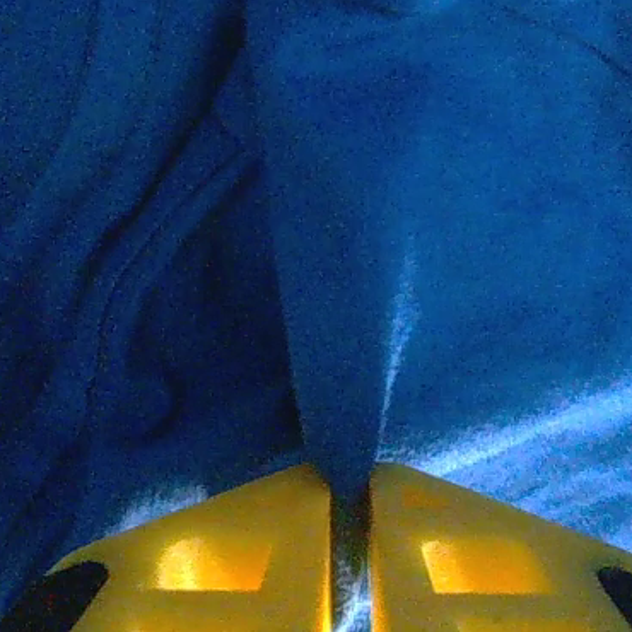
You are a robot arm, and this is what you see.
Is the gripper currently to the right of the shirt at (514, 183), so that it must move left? no
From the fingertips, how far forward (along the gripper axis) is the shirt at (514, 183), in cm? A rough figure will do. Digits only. 3
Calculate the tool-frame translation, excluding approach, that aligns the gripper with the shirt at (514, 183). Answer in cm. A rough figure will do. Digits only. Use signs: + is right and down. 3, -4
